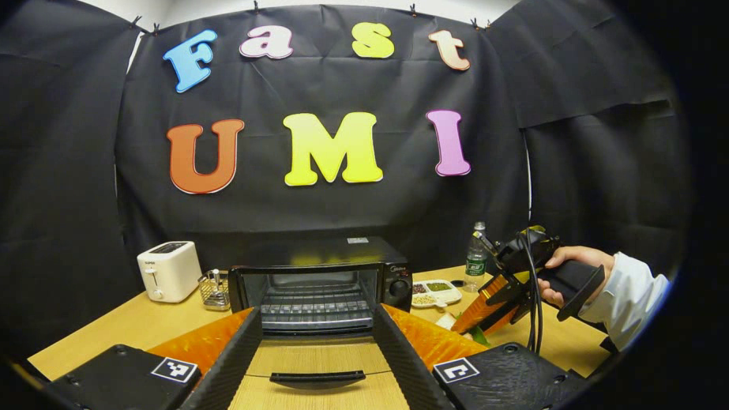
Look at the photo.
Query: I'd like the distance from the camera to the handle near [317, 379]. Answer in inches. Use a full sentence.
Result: The depth of the handle near [317, 379] is 11.3 in.
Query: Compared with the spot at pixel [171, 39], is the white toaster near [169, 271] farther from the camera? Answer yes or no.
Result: no
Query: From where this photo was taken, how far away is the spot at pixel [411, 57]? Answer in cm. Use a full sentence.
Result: From where the picture was taken, the spot at pixel [411, 57] is about 93.7 cm away.
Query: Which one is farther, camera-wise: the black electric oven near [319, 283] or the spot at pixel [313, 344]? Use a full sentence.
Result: Between the black electric oven near [319, 283] and the spot at pixel [313, 344], the more distant from the lens is the black electric oven near [319, 283].
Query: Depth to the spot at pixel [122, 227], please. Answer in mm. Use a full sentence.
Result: The spot at pixel [122, 227] sits 651 mm from the camera.
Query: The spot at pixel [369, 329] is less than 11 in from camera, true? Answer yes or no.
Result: no
